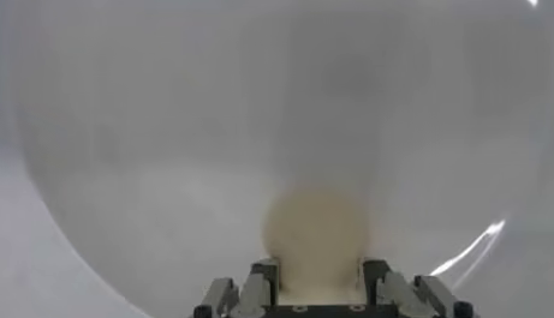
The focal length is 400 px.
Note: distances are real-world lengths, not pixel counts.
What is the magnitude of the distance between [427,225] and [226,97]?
15.6cm

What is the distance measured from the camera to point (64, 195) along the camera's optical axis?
224mm

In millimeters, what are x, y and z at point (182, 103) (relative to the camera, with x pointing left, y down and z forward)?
(55, -32, 236)

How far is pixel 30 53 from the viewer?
214 mm

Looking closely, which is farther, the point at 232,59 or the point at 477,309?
the point at 477,309

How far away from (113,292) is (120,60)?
0.450 ft

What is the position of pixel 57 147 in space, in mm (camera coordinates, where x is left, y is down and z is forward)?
(119, -6, 222)

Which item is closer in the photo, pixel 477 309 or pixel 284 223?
pixel 284 223

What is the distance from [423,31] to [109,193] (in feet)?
0.706

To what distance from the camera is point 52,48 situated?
0.217 metres

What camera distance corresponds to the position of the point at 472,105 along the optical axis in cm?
25.8

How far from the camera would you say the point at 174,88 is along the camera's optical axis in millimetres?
234

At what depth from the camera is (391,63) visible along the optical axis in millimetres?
250

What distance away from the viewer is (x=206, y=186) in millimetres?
242

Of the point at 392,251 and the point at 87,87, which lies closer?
the point at 87,87

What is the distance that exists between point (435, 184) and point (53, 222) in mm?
239

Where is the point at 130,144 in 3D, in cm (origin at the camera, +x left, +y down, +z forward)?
(8.4, -0.8, 23.3)

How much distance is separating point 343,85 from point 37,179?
7.14 inches

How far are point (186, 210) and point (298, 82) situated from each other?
0.103 metres

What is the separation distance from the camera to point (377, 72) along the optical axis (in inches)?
9.82

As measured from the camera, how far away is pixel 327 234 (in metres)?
0.230
